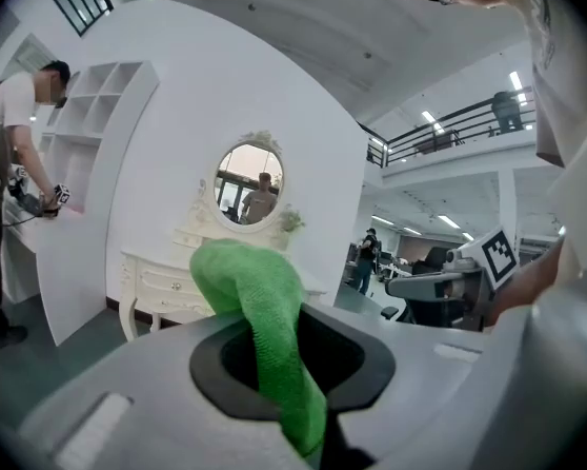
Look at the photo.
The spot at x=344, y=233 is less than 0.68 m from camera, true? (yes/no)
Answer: No
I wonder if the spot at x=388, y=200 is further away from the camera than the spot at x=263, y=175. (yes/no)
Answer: Yes
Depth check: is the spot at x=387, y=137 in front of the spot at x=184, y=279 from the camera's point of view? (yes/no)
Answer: No
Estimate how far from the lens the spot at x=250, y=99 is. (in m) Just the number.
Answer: 0.95
